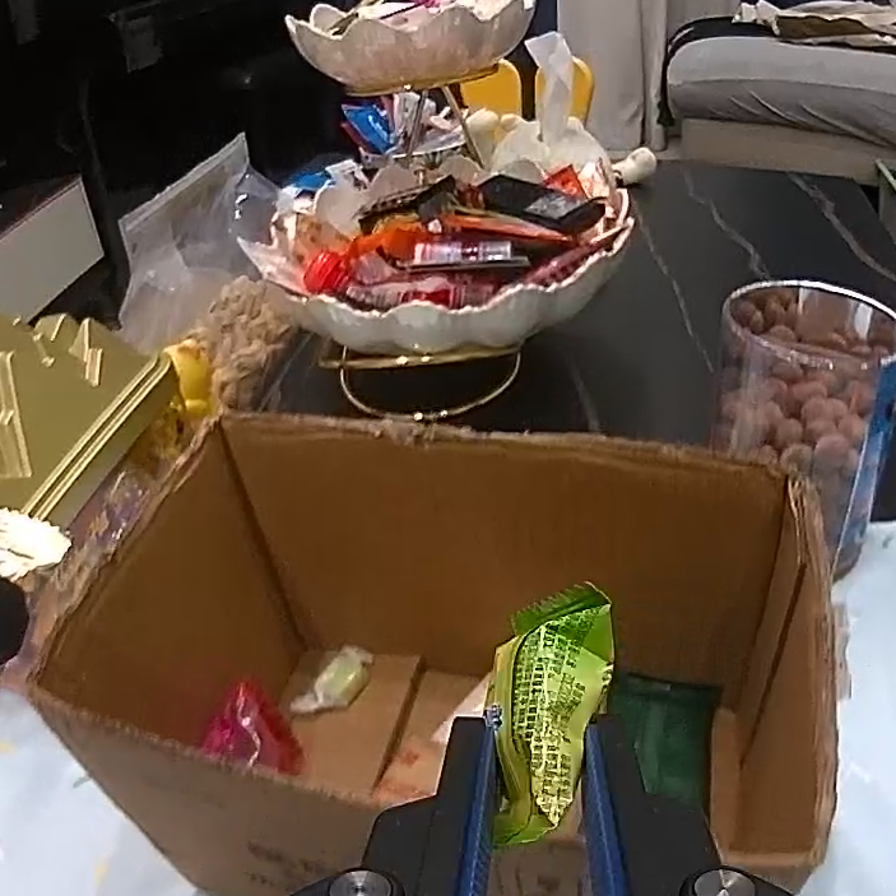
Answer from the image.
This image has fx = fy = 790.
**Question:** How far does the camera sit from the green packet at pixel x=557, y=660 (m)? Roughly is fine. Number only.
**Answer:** 0.12

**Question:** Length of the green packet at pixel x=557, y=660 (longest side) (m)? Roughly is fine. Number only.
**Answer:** 0.04

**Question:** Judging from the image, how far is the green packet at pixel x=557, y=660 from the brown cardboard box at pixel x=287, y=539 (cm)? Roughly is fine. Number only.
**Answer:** 25

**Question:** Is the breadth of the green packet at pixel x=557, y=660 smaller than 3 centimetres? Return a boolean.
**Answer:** True

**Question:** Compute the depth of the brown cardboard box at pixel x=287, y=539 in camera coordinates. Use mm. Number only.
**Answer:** 336

